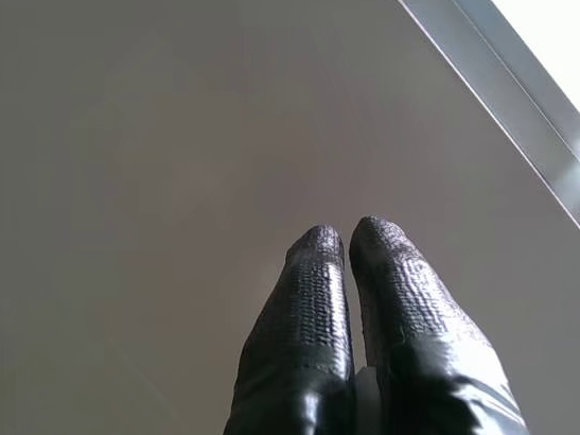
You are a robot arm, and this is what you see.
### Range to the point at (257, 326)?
6.8 centimetres.

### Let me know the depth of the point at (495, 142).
25.3 centimetres.

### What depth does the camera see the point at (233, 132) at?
25.3 centimetres.

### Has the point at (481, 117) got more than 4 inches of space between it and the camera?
Yes.

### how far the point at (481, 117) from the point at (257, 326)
22.6 centimetres.

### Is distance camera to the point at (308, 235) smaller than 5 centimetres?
No.

